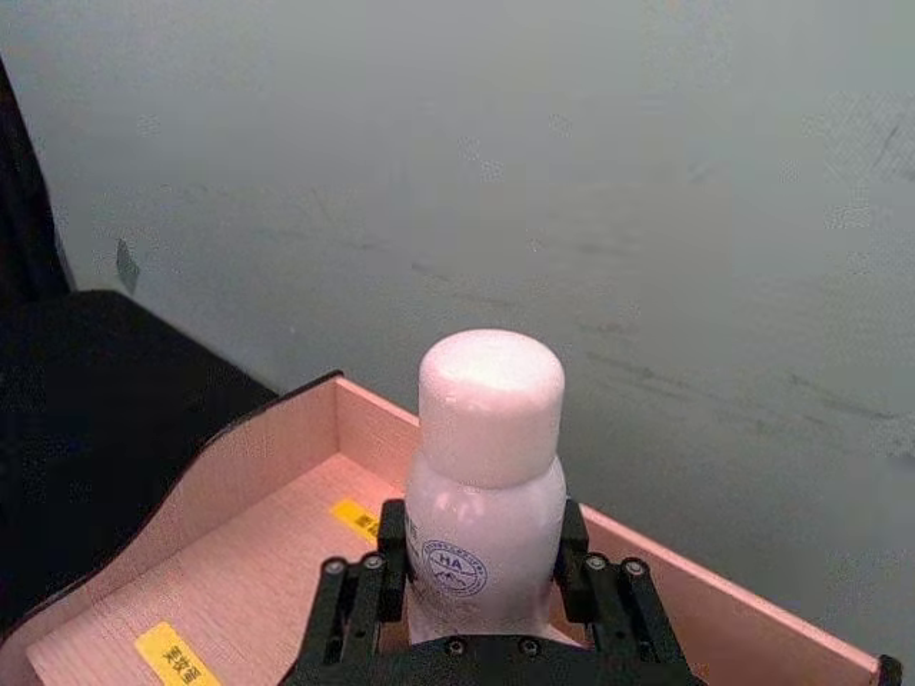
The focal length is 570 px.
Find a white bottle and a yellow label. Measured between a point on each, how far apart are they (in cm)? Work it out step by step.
White bottle: at (483, 499), depth: about 12.6 cm
Yellow label: at (169, 656), depth: about 23.1 cm
Gap in the image plane: about 15.6 cm
Depth gap = 23.1 - 12.6 = 10.5 cm
Total distance = sqrt(gap in the image plane^2 + depth gap^2) = sqrt(15.6^2 + 10.5^2) = 18.8 cm
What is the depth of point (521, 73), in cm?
28.1
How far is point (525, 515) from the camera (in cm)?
12.8
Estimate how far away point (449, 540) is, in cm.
13.1
